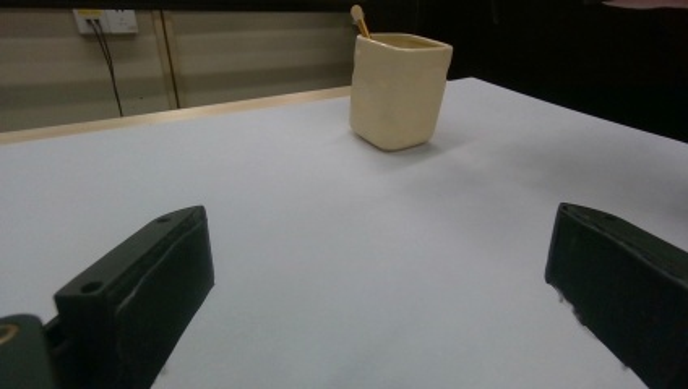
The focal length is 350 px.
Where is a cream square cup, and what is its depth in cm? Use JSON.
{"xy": [403, 60], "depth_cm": 33.4}
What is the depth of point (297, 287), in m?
0.22
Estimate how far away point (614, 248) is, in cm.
7.3
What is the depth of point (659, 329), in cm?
6.5
